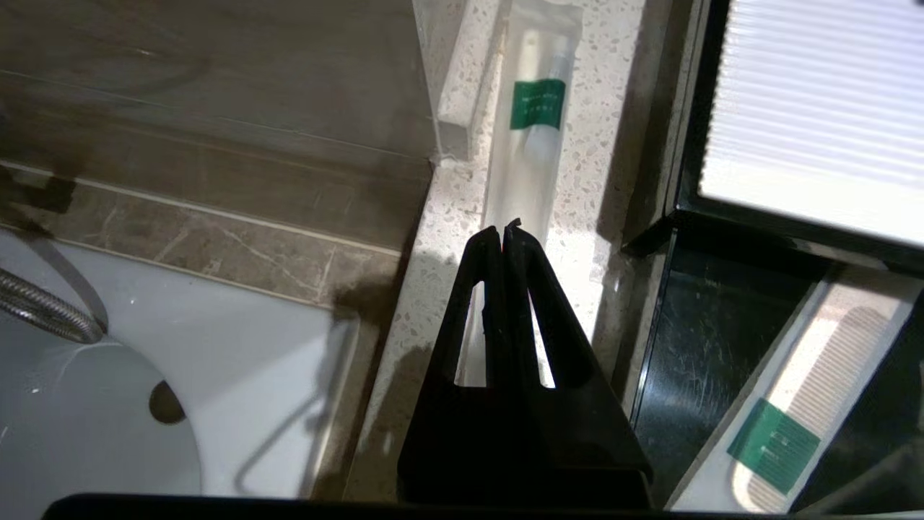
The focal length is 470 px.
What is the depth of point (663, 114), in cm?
22.0
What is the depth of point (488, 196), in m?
0.237
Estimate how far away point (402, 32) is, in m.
0.144
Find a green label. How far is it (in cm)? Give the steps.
Location: (537, 94)
Edges: (512, 104), (562, 104)
Apparent size = 562 - 512 = 50 px
Physical size ~ 2.6 cm
Depth = focal length * physical size / apparent size = 470 * 2.6 / 50 = 24.4 cm
